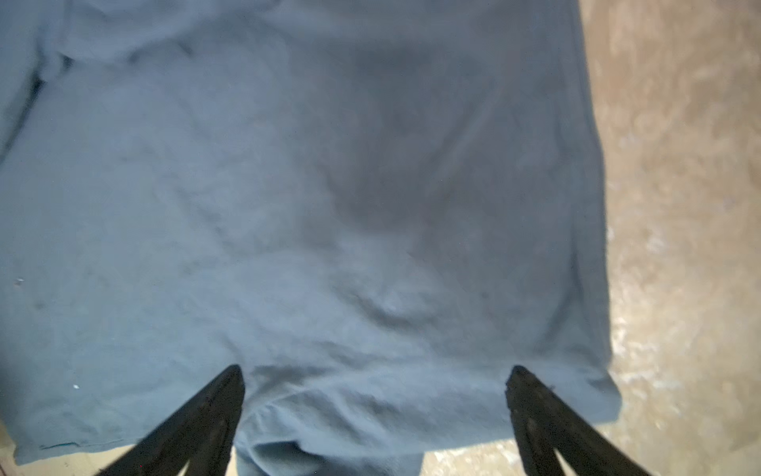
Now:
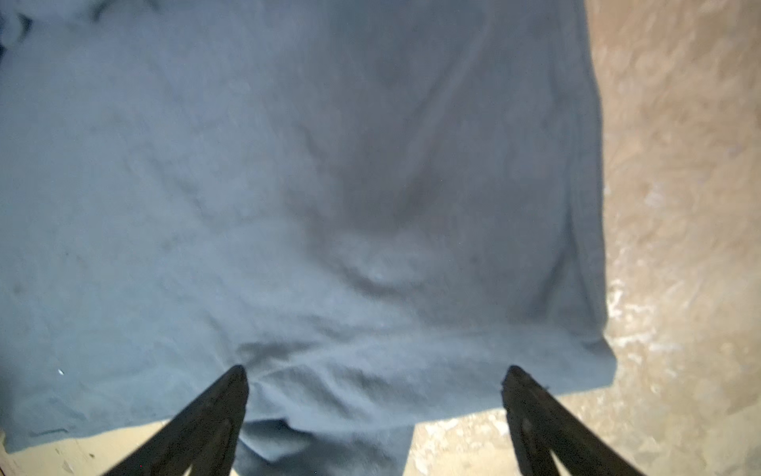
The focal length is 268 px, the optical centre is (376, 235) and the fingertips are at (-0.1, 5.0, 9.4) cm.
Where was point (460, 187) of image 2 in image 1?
[472, 228]
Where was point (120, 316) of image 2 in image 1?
[138, 334]
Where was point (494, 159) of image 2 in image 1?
[503, 203]
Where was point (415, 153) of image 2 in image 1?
[430, 195]
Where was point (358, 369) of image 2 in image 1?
[370, 396]
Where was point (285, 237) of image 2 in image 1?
[303, 267]
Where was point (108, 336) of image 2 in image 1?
[125, 353]
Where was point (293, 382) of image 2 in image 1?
[306, 406]
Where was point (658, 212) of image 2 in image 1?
[659, 257]
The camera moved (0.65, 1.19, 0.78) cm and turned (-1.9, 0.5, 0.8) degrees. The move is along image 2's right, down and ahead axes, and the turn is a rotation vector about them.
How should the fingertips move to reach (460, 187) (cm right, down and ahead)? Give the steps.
Match in image 1: (472, 228)
Lens distortion: small, but non-square pixels can throw off triangulation
Estimated depth ~ 12.1 cm
Right of the camera ~ 3.8 cm
Down from the camera ~ -2.0 cm
Offset = (right, down, depth) - fingertips = (3.8, -2.0, 12.1) - (-0.1, 5.0, 9.4) = (3.9, -7.0, 2.7) cm
Between the fingers? no
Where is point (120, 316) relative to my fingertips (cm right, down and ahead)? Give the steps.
Match in image 1: (138, 334)
Lens distortion: small
Corrected for the turn = (138, 334) rotated by (1.9, -0.5, -0.8) degrees = (138, 328)
Disparity in x = 138 - 120 = 18 px
Pixels from centre = 138 - 376 = -238 px
Depth = (focal length * move right - pixels from centre * move ahead) / disparity = (268 * 0.65 - (-238) * 0.78) / 18 = (174.2 - (-185.64)) / 18 = 359.84 / 18 = 20.0 cm
Right of the camera ~ -19.2 cm
Down from the camera ~ 5.7 cm
Offset = (right, down, depth) - fingertips = (-19.2, 5.7, 20.0) - (-0.1, 5.0, 9.4) = (-19.1, 0.7, 10.6) cm
Between the fingers? no
